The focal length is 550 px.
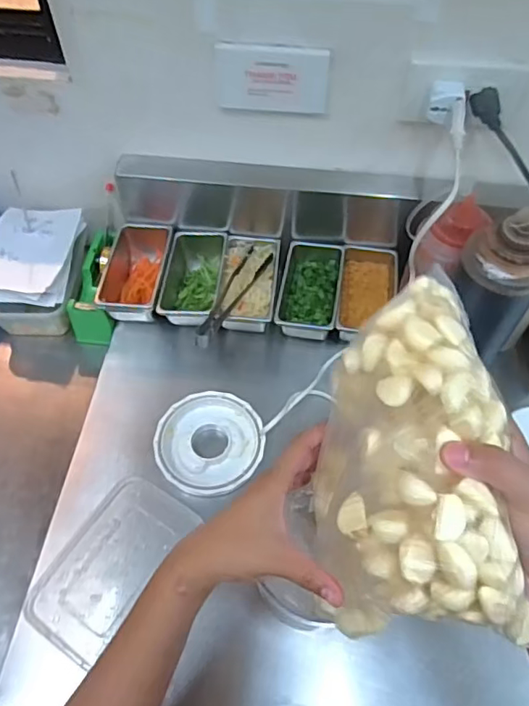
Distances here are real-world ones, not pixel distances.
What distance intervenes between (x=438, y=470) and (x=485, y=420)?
0.127ft

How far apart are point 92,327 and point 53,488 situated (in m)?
0.23

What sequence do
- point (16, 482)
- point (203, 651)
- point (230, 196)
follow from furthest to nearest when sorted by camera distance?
point (230, 196) > point (16, 482) > point (203, 651)

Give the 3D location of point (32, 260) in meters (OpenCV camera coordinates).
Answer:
(-0.305, -0.121, 0.719)

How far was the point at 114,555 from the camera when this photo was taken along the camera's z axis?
0.57m

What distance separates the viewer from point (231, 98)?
0.61 metres

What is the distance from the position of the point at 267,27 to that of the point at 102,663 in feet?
1.89

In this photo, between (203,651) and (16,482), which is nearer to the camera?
(203,651)

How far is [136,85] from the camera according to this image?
627 mm

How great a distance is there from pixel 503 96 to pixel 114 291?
53.2 centimetres

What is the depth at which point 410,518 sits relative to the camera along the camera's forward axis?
0.30 meters

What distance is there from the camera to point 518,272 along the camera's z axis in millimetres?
483

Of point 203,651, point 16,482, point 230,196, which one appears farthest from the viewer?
point 230,196

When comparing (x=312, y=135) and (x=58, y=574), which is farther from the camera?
(x=312, y=135)

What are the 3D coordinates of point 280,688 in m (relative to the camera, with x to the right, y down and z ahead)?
(0.016, 0.337, 0.551)

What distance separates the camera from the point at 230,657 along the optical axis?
55.3 cm

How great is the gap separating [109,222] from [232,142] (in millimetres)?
208

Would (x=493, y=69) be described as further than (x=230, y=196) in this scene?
No

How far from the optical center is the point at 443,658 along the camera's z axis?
53.8cm

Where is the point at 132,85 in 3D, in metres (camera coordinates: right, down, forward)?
(-0.151, -0.306, 0.627)

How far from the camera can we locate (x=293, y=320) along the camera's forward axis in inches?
27.85

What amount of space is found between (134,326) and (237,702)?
44.6 centimetres

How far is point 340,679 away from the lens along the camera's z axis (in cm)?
55.4
